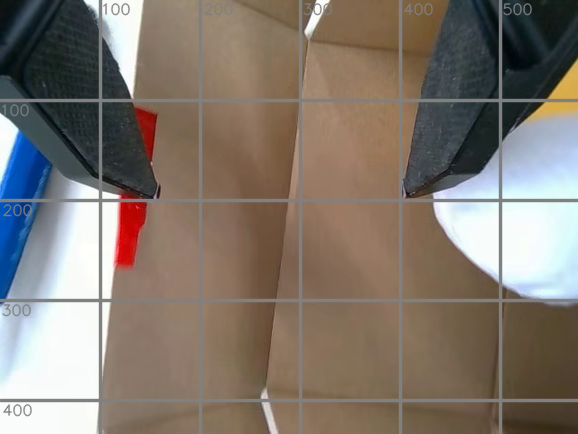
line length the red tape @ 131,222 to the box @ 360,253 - 9.7 cm.
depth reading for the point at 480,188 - 9.4 cm.
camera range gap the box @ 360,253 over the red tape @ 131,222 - 4.1 cm.
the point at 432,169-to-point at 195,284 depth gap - 6.7 cm.
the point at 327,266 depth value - 16.5 cm.
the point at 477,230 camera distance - 9.9 cm.
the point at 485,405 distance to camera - 16.0 cm.
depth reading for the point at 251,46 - 15.4 cm.
